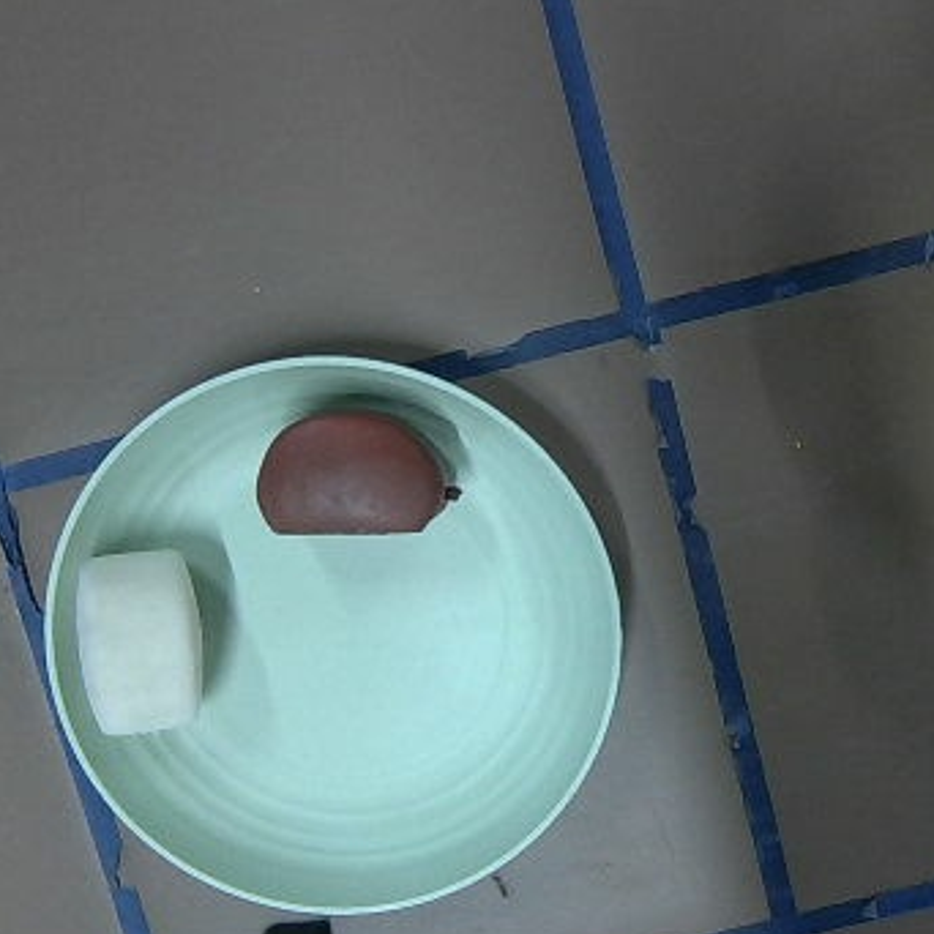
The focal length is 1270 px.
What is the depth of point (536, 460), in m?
0.43
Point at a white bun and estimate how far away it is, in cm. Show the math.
Position in the image: (143, 640)
Edge pixels: (131, 552), (148, 734)
Size in the image = √((148 − 131)² + (734 − 552)²) = 183 px
Real size ≈ 6.3 cm
Depth = focal length × real size / size in the image = 1270 × 6.3 / 183 = 43.7 cm
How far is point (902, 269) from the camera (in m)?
0.45
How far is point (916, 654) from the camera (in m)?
0.47
